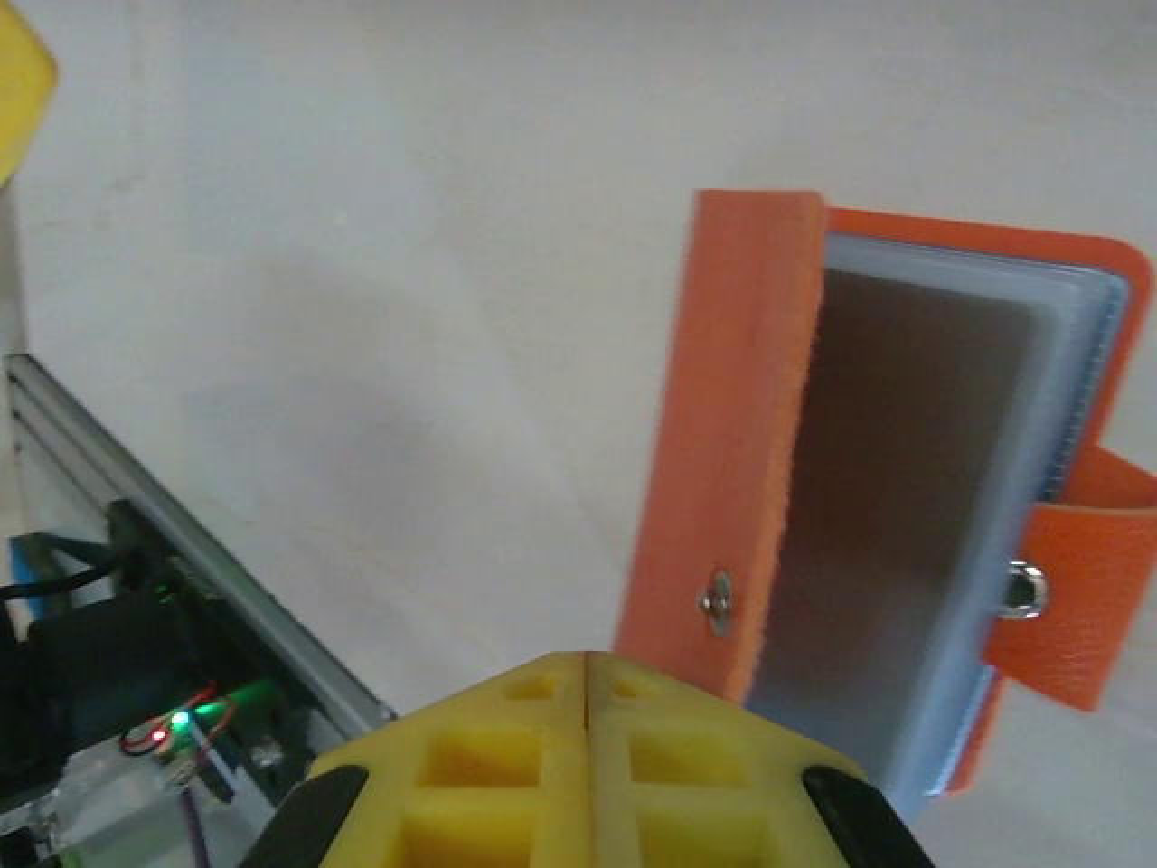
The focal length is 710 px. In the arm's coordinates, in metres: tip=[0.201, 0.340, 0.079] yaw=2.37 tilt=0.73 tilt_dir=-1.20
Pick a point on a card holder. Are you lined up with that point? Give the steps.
Card holder: at (904, 490)
Spot straight below the gripper: (739, 587)
Offset right in the picture ≈ 0.022 m
Offset up in the picture ≈ 0.019 m
Picture right, in the arm's axes = (cos(yaw), sin(yaw)) = (cos(2.37), sin(2.37)) = (-0.717, 0.697)
Picture up, in the arm's axes = (-sin(yaw), cos(yaw)) = (-0.697, -0.717)
Move = offset right * picture right + offset up * picture up = 0.022 * (-0.717, 0.697) + 0.019 * (-0.697, -0.717) = (-0.029, 0.002) m
Target = tip + move = (0.201, 0.340) + (-0.029, 0.002) = (0.172, 0.342) m
Length of the move = sqrt((-0.029)^2 + 0.002^2) = 0.029 m
Lined up (within 0.02 m)? 0.029 >= 0.02, so no
